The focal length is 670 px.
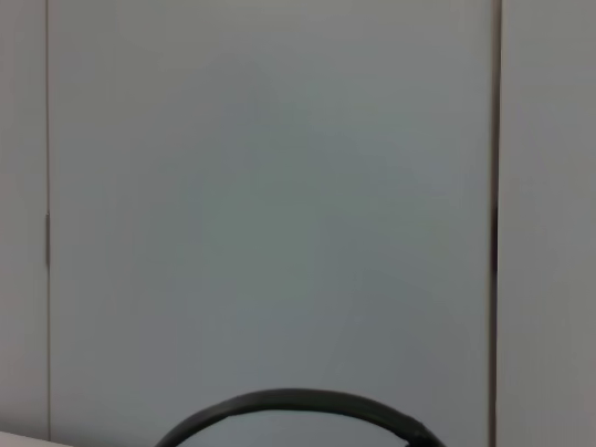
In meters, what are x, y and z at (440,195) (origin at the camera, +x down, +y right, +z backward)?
(-0.019, 0.096, -0.448)

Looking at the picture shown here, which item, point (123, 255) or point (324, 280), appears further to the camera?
point (123, 255)

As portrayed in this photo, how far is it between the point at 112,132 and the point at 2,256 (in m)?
0.171

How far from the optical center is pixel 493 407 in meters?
0.437

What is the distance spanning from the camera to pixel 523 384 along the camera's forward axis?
0.428 metres

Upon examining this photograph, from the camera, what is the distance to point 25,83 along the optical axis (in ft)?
2.002

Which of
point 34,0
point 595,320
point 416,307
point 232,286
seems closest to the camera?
point 595,320

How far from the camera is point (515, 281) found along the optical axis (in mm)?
428

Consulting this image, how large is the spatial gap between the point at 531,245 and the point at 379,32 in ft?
0.577

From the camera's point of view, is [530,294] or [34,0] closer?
[530,294]

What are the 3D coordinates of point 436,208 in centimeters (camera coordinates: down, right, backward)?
(-1.0, 9.3, -44.9)

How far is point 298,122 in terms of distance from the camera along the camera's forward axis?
19.39 inches

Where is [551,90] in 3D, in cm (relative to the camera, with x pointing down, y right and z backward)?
(-8.3, 15.7, -41.5)

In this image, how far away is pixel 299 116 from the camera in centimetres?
49.2

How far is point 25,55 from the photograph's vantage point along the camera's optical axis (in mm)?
609

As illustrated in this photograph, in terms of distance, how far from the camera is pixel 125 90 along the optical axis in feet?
1.842

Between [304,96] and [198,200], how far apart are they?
12.1cm

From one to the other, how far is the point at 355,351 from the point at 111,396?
0.766 feet

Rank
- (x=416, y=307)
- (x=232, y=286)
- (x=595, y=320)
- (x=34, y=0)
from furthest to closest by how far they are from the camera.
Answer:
(x=34, y=0), (x=232, y=286), (x=416, y=307), (x=595, y=320)

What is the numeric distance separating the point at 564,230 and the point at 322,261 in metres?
0.167

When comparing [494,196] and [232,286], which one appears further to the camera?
[232,286]

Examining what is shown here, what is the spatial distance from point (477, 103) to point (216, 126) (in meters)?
0.201

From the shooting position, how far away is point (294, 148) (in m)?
0.494
